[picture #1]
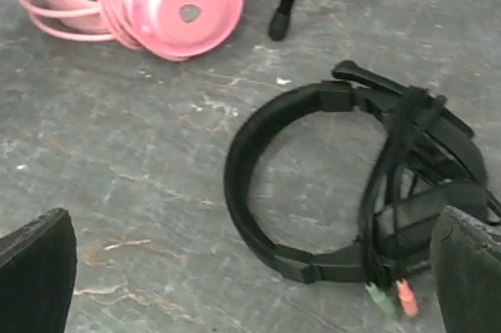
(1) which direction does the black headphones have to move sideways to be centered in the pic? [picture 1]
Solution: left
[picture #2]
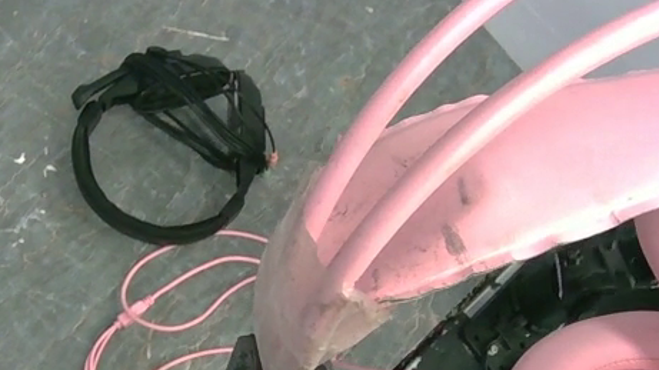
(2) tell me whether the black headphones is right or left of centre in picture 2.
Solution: left
